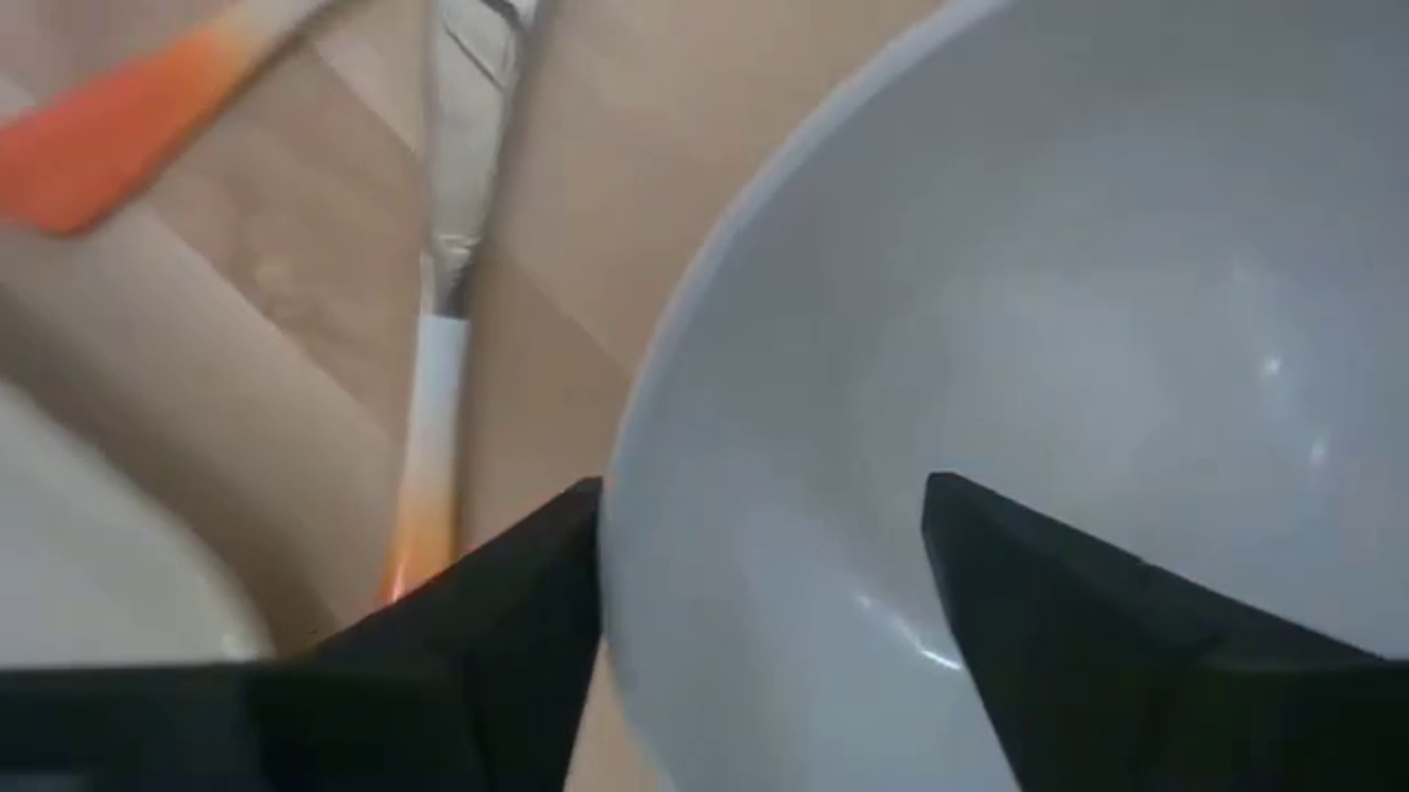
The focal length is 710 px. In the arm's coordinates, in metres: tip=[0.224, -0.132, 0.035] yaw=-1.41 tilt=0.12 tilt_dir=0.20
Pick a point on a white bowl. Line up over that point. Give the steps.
White bowl: at (1044, 287)
Spot straight below the gripper: (765, 488)
Offset right in the picture ≈ 0.056 m
Offset up in the picture ≈ 0.031 m
Picture right, in the arm's axes = (cos(yaw), sin(yaw)) = (cos(-1.41), sin(-1.41)) = (0.160, -0.987)
Picture up, in the arm's axes = (-sin(yaw), cos(yaw)) = (0.987, 0.160)
Move = offset right × picture right + offset up × picture up = 0.056 × (0.160, -0.987) + 0.031 × (0.987, 0.160) = (0.040, -0.050) m
New position = tip + move = (0.224, -0.132) + (0.040, -0.050) = (0.264, -0.182) m
Length of the move = √(0.040² + (-0.050)²) = 0.064 m
Lined up before the move (within 0.02 m)? 0.064 ≥ 0.02, so no
